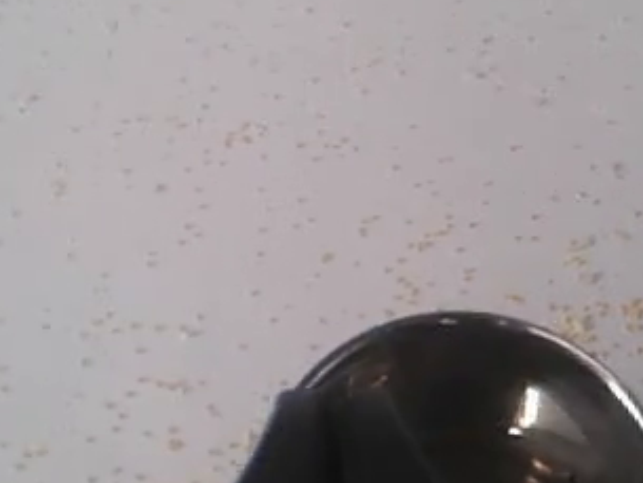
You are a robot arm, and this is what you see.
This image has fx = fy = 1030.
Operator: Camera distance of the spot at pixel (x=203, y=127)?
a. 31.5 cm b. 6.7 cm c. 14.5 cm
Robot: a. 31.5 cm
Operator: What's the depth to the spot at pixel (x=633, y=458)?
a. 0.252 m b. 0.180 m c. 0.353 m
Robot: b. 0.180 m
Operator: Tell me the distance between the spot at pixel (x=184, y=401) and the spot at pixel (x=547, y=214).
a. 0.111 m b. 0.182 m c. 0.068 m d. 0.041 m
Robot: a. 0.111 m
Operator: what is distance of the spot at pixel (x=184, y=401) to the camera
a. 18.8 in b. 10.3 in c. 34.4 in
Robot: b. 10.3 in
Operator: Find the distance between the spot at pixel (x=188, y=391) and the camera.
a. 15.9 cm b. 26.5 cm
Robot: b. 26.5 cm
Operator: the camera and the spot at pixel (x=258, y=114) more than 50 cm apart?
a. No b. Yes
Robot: a. No
